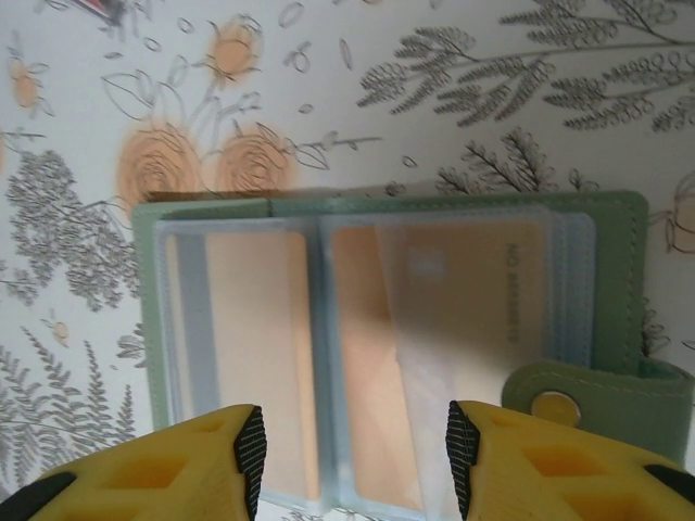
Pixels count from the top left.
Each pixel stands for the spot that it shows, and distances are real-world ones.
- distance the spot at [262, 398] and the spot at [478, 202]
- 9.0 cm
- distance the spot at [463, 339] and the spot at [647, 371]
- 4.5 cm
- distance the spot at [613, 310] and the spot at [379, 55]
- 8.9 cm
- how far away is the spot at [647, 371] from the camera in this shot
- 10.2 cm
- The spot at [262, 398] — depth?
- 13.6 cm
